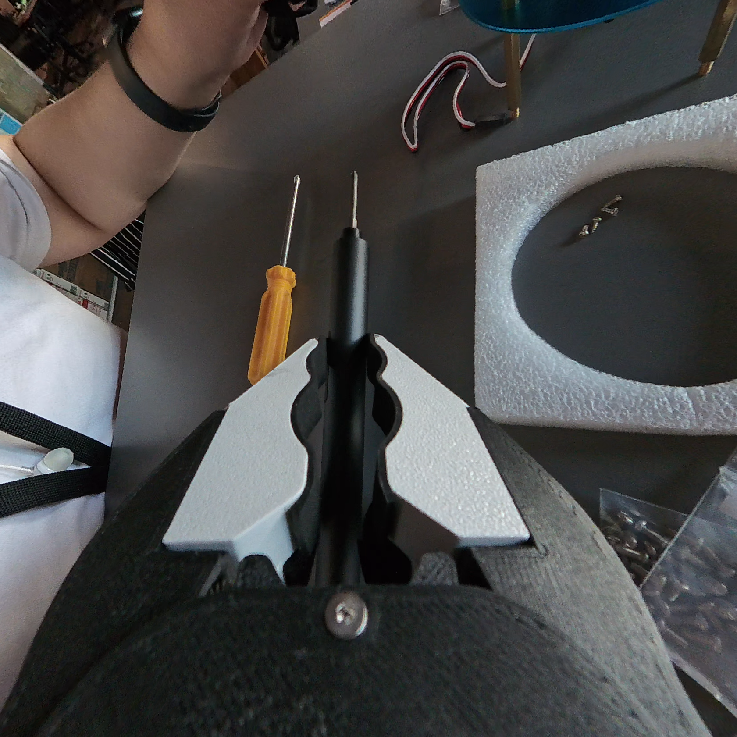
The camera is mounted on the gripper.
1. How far is the spot at <636, 74> to the spot at <41, 167> in inches?
14.6 inches
2. How far is the spot at <102, 656> to the spot at <571, 151> in inches?
8.0 inches
3. How far is the spot at <359, 345> to the spot at <393, 99> in inches?
7.2 inches
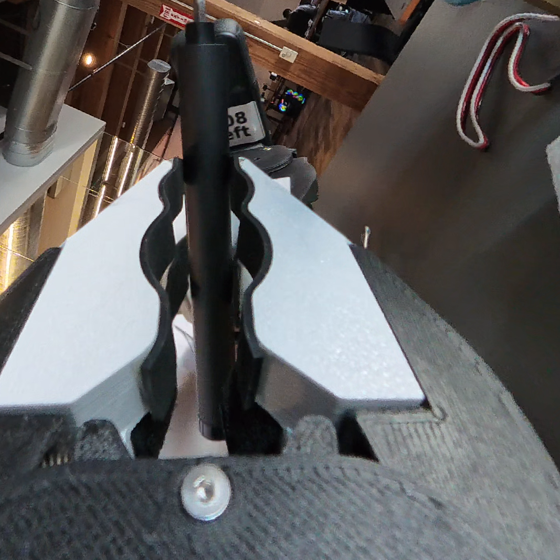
4. How far is the spot at <85, 129> to the spot at <243, 468> in inches?
168.2 inches
5. How far is the spot at <535, 496> to the spot at <472, 71> in inches?
7.5 inches
6. How far is the spot at <338, 130> to the spot at <96, 381> in inches?
176.6 inches
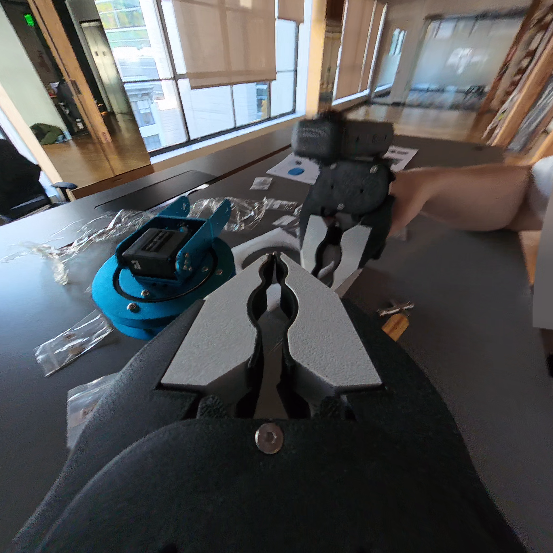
7. How far is the spot at <515, 51> to the spot at <105, 98> in inches?
287.9 inches
8. How far is the spot at <50, 216> to the spot at <372, 205> in inches?
21.9 inches
9. How far is the spot at <196, 10> to the spot at <458, 184> in inches?
183.3 inches
